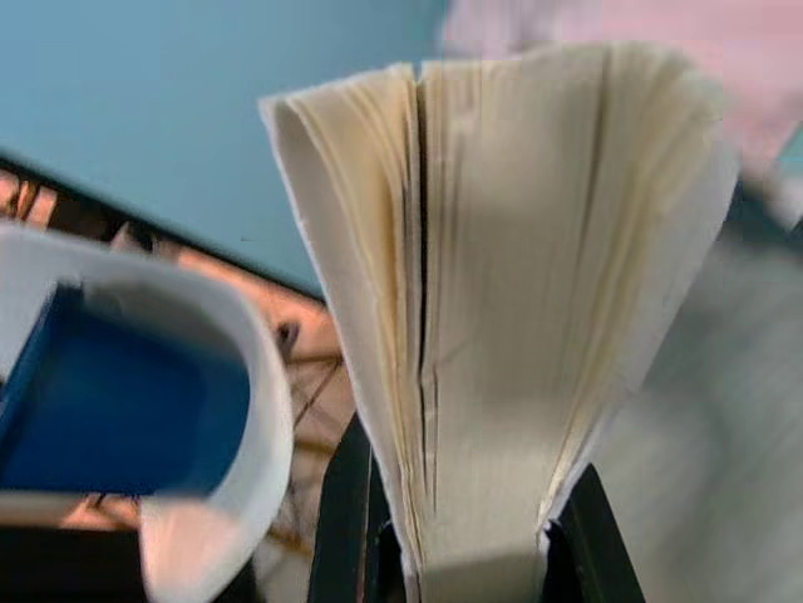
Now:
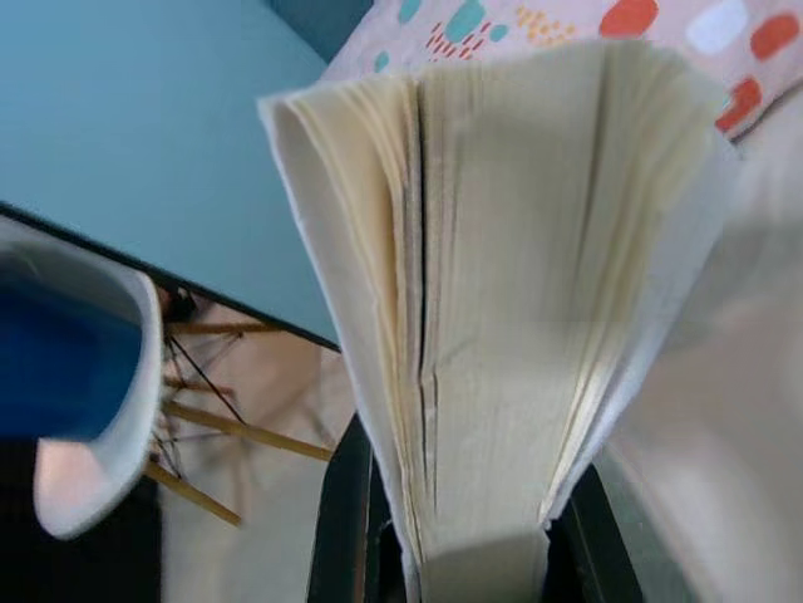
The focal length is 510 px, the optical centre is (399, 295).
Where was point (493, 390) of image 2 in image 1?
moved
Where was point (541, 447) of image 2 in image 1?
moved
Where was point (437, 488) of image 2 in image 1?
moved
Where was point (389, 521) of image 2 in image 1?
on the gripper
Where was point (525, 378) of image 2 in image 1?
moved
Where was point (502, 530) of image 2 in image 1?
moved
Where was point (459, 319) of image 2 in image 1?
moved
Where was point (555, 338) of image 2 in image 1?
moved
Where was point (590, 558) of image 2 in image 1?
on the gripper
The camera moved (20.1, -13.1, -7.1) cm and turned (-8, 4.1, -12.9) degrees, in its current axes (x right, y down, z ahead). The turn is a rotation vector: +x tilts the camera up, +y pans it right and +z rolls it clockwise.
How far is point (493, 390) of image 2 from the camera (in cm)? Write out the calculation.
Same point in image 1: it moved, so can't triangulate
Depth by eye ≈ 6.3 cm
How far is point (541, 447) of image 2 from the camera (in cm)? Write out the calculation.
Same point in image 1: it moved, so can't triangulate
Depth by eye ≈ 6.5 cm
